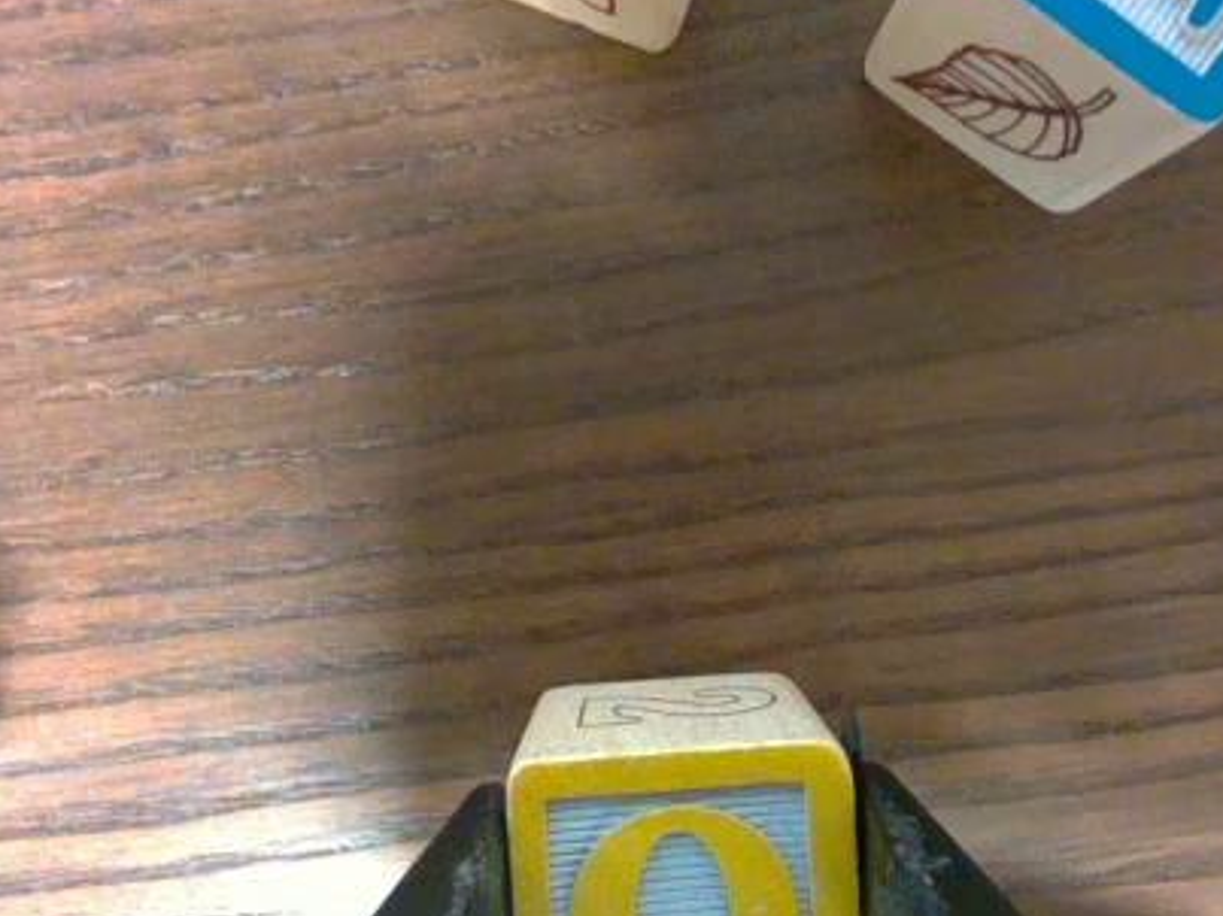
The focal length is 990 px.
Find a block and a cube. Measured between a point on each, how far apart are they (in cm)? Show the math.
Block: at (681, 777), depth ≈ 8.4 cm
Cube: at (1072, 68), depth ≈ 8.7 cm
Difference in the image plane ≈ 7.1 cm
Depth difference = 8.7 - 8.4 = 0.3 cm
Total distance = sqrt(difference in the image plane^2 + depth difference^2) = sqrt(7.1^2 + 0.3^2) = 7.1 cm
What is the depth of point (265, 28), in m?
0.110
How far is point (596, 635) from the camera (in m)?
0.113
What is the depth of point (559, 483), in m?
0.113
